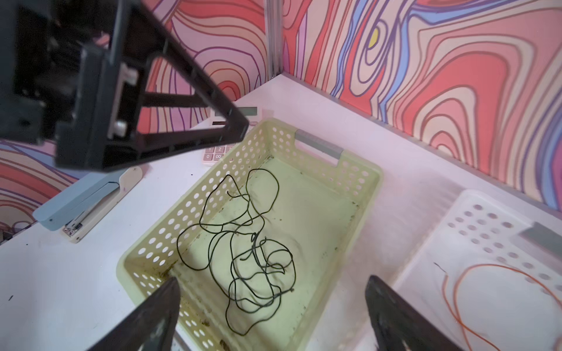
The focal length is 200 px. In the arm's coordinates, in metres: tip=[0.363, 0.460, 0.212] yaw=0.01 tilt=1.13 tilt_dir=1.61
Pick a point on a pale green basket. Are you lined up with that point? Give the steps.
Pale green basket: at (315, 217)
Where the gripper would land if it went straight down: (278, 318)
Error right in the picture ≈ 0.065 m
Error up in the picture ≈ 0.127 m
Picture right, in the arm's axes = (cos(yaw), sin(yaw)) = (cos(0.01), sin(0.01)) = (1.000, 0.010)
Picture up, in the arm's axes = (-sin(yaw), cos(yaw)) = (-0.010, 1.000)
Move = error right × picture right + error up × picture up = 0.065 × (1.000, 0.010) + 0.127 × (-0.010, 1.000) = (0.064, 0.128) m
Goal = tip + move = (0.363, 0.460) + (0.064, 0.128) = (0.427, 0.588) m
Distance to move = √(0.064² + 0.128²) = 0.143 m
Lined up (within 0.02 m)? 0.143 ≥ 0.02, so no
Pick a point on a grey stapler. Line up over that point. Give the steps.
Grey stapler: at (80, 205)
Where the gripper would land if it went straight down: (278, 318)
Error right in the picture ≈ -0.314 m
Error up in the picture ≈ 0.145 m
Picture right, in the arm's axes = (cos(yaw), sin(yaw)) = (cos(0.01), sin(0.01)) = (1.000, 0.010)
Picture up, in the arm's axes = (-sin(yaw), cos(yaw)) = (-0.010, 1.000)
Move = error right × picture right + error up × picture up = -0.314 × (1.000, 0.010) + 0.145 × (-0.010, 1.000) = (-0.315, 0.142) m
Goal = tip + move = (0.363, 0.460) + (-0.315, 0.142) = (0.048, 0.602) m
Distance to move = √((-0.315)² + 0.142²) = 0.346 m
Lined up to begin with (within 0.02 m)? 0.346 ≥ 0.02, so no
